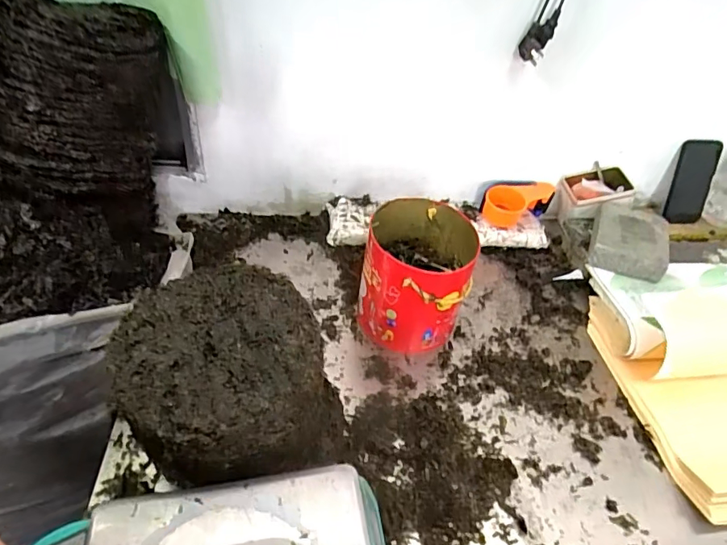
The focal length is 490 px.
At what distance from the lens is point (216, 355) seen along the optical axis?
483 mm

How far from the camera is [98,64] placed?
648 mm

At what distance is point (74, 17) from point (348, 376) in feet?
2.01

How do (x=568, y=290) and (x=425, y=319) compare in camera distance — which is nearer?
(x=425, y=319)

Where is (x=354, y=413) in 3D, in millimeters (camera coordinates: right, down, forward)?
(-13, 203, 702)

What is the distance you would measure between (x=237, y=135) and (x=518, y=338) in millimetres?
640

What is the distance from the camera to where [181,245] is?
799 mm

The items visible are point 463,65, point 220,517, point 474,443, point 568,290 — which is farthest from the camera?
point 568,290

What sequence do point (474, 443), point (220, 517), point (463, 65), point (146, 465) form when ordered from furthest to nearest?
point (463, 65)
point (474, 443)
point (146, 465)
point (220, 517)

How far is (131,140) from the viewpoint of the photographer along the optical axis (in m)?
0.72

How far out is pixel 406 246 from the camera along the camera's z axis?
792 mm

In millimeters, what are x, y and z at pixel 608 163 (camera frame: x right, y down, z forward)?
(487, -217, 982)

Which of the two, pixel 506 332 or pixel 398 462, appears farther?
pixel 506 332

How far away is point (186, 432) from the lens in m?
0.42

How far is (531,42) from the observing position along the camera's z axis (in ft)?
2.58

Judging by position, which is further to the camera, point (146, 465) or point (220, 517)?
point (146, 465)

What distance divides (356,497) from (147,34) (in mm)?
668

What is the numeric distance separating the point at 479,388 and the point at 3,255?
68.1 centimetres

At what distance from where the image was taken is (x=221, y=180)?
3.412 feet

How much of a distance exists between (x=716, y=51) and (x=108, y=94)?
101.5 centimetres

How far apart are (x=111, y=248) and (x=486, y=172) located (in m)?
0.68

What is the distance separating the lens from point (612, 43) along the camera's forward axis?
878 millimetres

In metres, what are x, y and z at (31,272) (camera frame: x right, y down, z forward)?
(-0.427, 0.001, 0.626)
